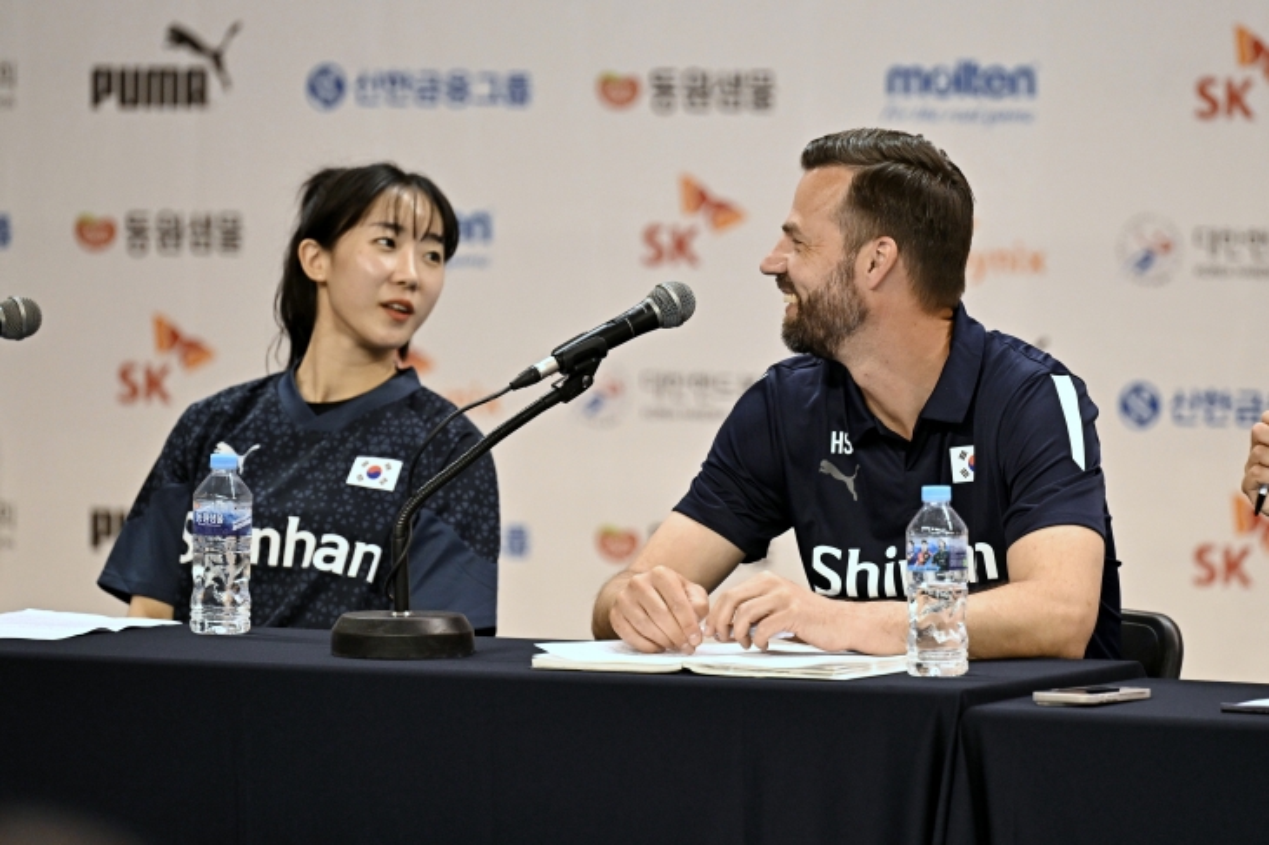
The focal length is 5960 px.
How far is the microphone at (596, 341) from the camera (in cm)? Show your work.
Edges: (509, 384), (696, 306)
Real size across the line of sight ≈ 22.6 cm
Size in the image = √((696 - 509)² + (384 - 306)²) = 203 px
Distance = focal length · real size / size in the image = 5960 · 22.6 / 203 = 663.5 cm
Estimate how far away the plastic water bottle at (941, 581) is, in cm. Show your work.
Edges: (937, 484), (937, 677)
Real size across the line of sight ≈ 21.3 cm
Size in the image = 677 - 484 = 193 px
Distance = focal length · real size / size in the image = 5960 · 21.3 / 193 = 657.8 cm
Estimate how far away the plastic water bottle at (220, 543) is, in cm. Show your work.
Edges: (223, 453), (220, 634)
Real size across the line of sight ≈ 21.5 cm
Size in the image = √((223 - 220)² + (634 - 453)²) = 181 px
Distance = focal length · real size / size in the image = 5960 · 21.5 / 181 = 708.0 cm
